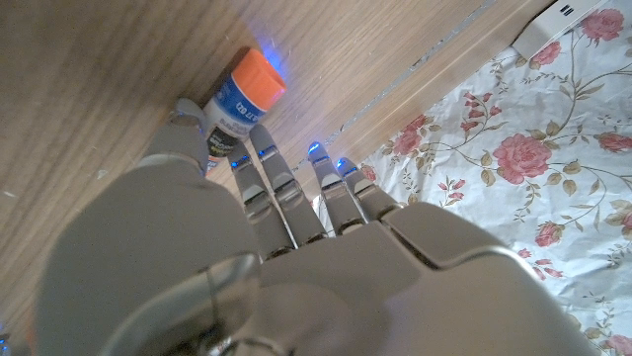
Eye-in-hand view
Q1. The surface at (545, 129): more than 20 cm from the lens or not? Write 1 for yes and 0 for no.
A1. 1

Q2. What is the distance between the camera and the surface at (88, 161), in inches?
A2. ~4.8 in

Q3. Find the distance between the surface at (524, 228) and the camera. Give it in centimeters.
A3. ~39.6 cm

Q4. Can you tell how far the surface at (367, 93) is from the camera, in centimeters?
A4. ~25.3 cm

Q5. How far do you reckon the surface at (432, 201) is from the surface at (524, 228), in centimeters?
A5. ~15.1 cm

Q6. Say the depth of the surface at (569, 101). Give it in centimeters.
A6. ~39.7 cm

